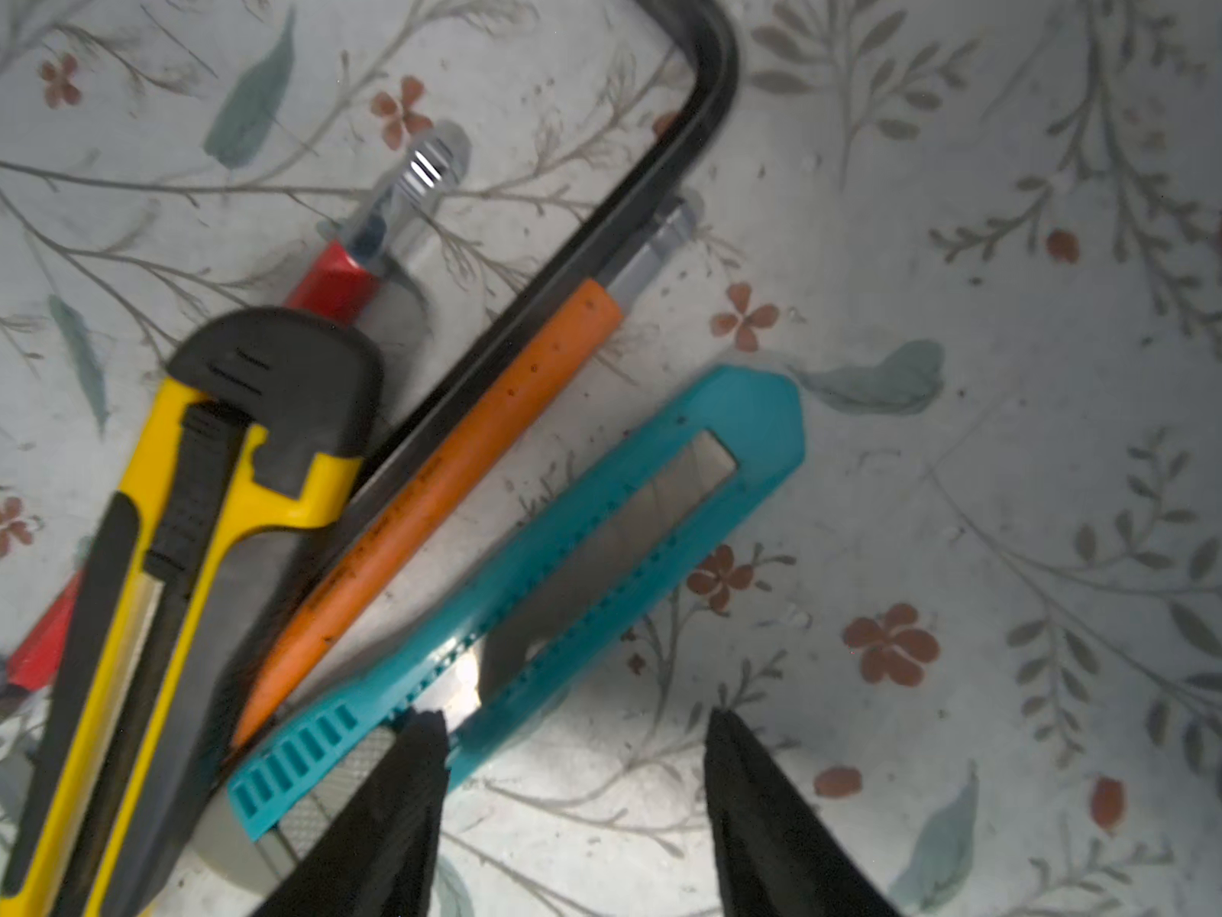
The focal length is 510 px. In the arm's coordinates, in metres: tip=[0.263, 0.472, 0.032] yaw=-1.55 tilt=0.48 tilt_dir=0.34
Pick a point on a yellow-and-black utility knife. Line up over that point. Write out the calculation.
Yellow-and-black utility knife: pixel (244, 463)
Spot straight below the gripper: (586, 691)
Error right in the picture ~ -0.058 m
Error up in the picture ~ 0.048 m
Picture right, in the arm's axes = (cos(yaw), sin(yaw)) = (cos(-1.55), sin(-1.55)) = (0.021, -1.000)
Picture up, in the arm's axes = (-sin(yaw), cos(yaw)) = (1.000, 0.021)
Move = error right * picture right + error up * picture up = -0.058 * (0.021, -1.000) + 0.048 * (1.000, 0.021) = (0.047, 0.059) m
New position = tip + move = (0.263, 0.472) + (0.047, 0.059) = (0.310, 0.531) m
Length of the move = sqrt(0.047**2 + 0.059**2) = 0.075 m
Lined up to begin with (within 0.02 m)? 0.075 >= 0.02, so no
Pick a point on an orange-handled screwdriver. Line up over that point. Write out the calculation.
Orange-handled screwdriver: pixel (586, 319)
Spot straight below the gripper: (586, 691)
Error right in the picture ~ 0.002 m
Error up in the picture ~ 0.073 m
Picture right, in the arm's axes = (cos(yaw), sin(yaw)) = (cos(-1.55), sin(-1.55)) = (0.021, -1.000)
Picture up, in the arm's axes = (-sin(yaw), cos(yaw)) = (1.000, 0.021)
Move = error right * picture right + error up * picture up = 0.002 * (0.021, -1.000) + 0.073 * (1.000, 0.021) = (0.073, 0.000) m
New position = tip + move = (0.263, 0.472) + (0.073, 0.000) = (0.336, 0.472) m
Length of the move = sqrt(0.073**2 + 0.000**2) = 0.073 m
Lined up to begin with (within 0.02 m)? 0.073 >= 0.02, so no
